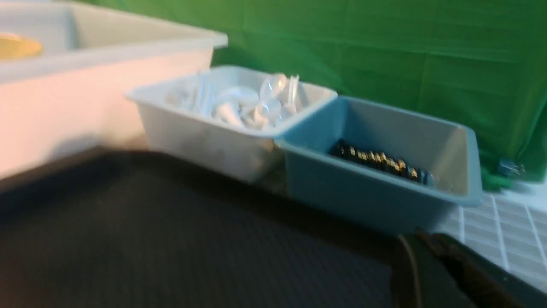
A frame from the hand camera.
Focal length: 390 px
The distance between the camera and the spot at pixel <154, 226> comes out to 377 millimeters.
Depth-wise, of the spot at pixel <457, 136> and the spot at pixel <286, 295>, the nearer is the spot at pixel <286, 295>.
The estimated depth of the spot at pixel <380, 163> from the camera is 585 millimeters.
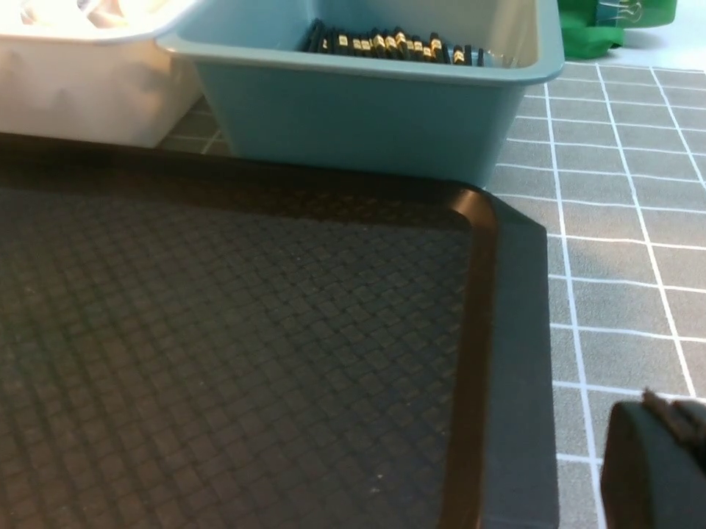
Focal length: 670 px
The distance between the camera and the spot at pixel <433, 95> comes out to 353 millimeters.
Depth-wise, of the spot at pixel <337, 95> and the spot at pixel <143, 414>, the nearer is the spot at pixel <143, 414>.
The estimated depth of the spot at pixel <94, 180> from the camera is 407 millimeters.
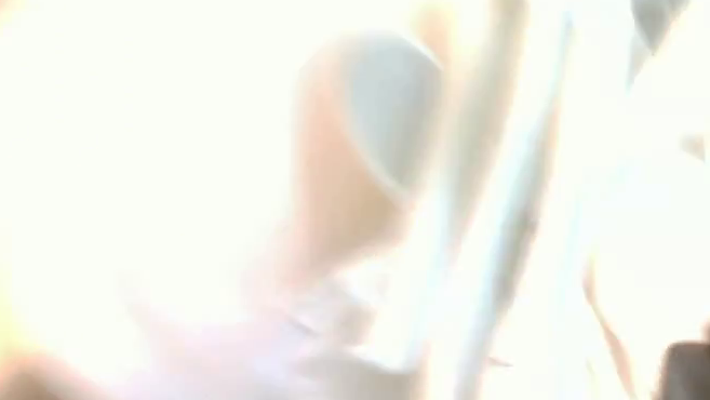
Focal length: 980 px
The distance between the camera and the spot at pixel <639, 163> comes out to 252 millimeters.
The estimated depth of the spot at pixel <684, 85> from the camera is 267 millimeters.
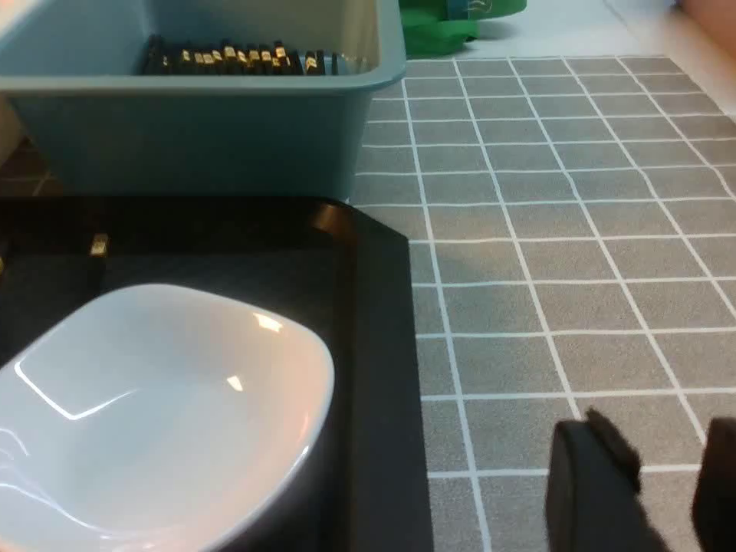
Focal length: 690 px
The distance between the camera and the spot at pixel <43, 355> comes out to 273 millimeters.
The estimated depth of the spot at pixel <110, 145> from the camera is 367 millimeters.
